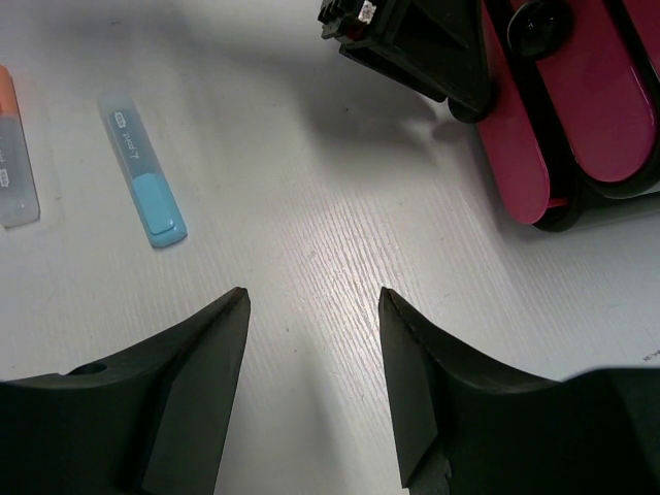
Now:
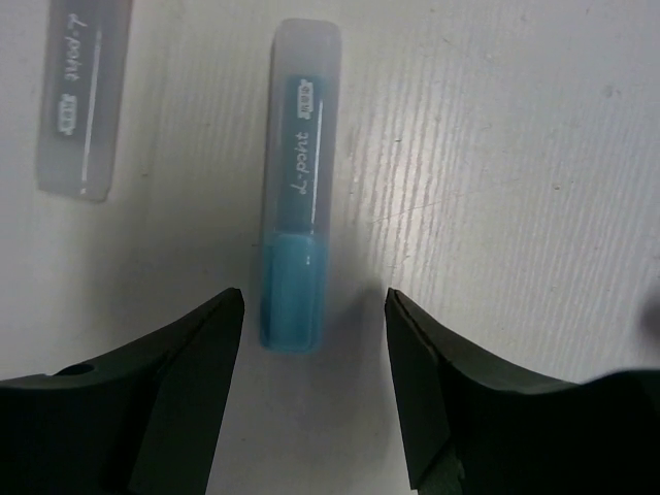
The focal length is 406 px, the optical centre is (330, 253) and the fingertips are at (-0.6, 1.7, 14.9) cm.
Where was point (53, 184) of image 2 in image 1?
[5, 215]
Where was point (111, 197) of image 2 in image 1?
[42, 216]
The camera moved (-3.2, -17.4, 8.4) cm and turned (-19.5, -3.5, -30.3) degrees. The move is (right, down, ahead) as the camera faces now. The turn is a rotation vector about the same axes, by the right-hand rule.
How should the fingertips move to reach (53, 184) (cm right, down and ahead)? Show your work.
Same point in image 1: (5, 215)
Lens distortion: small
Without the rotation = (5, 215) rotated by (19.5, 3.5, 30.3) degrees = (101, -105)
Shift in y = -105 − 184 = -289 px
Pixels from centre = -105 − 253 = -358 px
Depth = (focal length × move down − pixels from centre × move ahead) / shift = (406 × (-17.4) − (-358) × 8.4) / (-289) = (-7064.4 − (-3007.2)) / (-289) = -4057.2 / (-289) = 14.0 cm
Right of the camera = (x − centre x) × depth / focal length = (53 − 330) × 14.0 / 406 = -9.6 cm
Down from the camera = (y − centre y) × depth / focal length = (184 − 253) × 14.0 / 406 = -2.4 cm
Offset = (right, down, depth) − fingertips = (-9.6, -2.4, 14.0) − (-0.6, 1.7, 14.9) = (-9.0, -4.1, -0.9) cm
Between the fingers? no
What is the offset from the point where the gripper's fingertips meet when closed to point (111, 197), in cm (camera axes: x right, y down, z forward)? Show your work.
Same point in image 1: (42, 216)
Lens distortion: small
Without the rotation = (42, 216) rotated by (19.5, 3.5, 30.3) degrees = (137, -82)
Shift in y = -82 − 197 = -279 px
Pixels from centre = -82 − 253 = -335 px
Depth = (focal length × move down − pixels from centre × move ahead) / shift = (406 × (-17.4) − (-335) × 8.4) / (-279) = (-7064.4 − (-2814)) / (-279) = -4250.4 / (-279) = 15.2 cm
Right of the camera = (x − centre x) × depth / focal length = (111 − 330) × 15.2 / 406 = -8.2 cm
Down from the camera = (y − centre y) × depth / focal length = (197 − 253) × 15.2 / 406 = -2.1 cm
Offset = (right, down, depth) − fingertips = (-8.2, -2.1, 15.2) − (-0.6, 1.7, 14.9) = (-7.6, -3.8, 0.3) cm
Between the fingers? no
